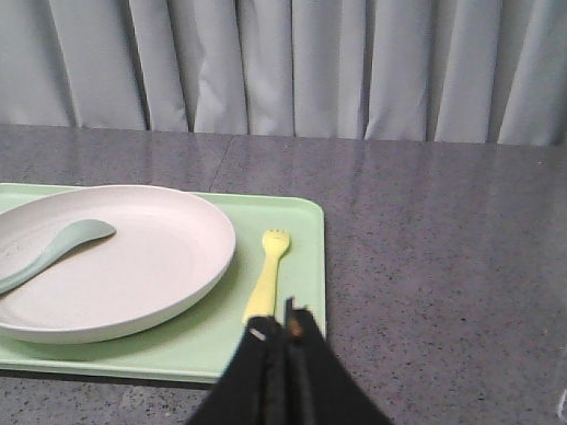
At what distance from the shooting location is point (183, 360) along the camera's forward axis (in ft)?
1.191

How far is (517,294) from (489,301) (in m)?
0.029

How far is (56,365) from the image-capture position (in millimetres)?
340

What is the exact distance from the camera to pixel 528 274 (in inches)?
18.71

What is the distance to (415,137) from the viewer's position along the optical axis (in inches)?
30.59

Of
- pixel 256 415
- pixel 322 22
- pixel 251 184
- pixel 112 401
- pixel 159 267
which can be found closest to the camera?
pixel 256 415

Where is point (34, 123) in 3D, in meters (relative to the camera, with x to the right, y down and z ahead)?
(-0.374, -0.134, 0.804)

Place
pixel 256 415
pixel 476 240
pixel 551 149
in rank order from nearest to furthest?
pixel 256 415 → pixel 476 240 → pixel 551 149

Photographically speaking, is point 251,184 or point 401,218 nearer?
point 401,218

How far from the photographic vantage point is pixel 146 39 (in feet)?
2.395

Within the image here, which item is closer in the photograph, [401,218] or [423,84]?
[401,218]

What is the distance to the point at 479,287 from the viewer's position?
0.456 metres

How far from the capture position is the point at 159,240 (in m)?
0.493

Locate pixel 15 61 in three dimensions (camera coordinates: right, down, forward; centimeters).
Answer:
(-38.1, -21.4, 76.3)

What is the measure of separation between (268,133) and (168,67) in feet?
0.552

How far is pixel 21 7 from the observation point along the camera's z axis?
72.4 centimetres

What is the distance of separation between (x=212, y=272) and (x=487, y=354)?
0.214 metres

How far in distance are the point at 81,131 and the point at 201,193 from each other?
292 mm

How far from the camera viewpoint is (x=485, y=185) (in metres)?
0.645

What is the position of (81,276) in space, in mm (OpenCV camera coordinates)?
(-165, 52, 440)

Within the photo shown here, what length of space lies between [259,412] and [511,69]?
0.756 meters

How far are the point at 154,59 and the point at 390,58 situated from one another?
32.2cm

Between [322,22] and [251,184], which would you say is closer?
[251,184]
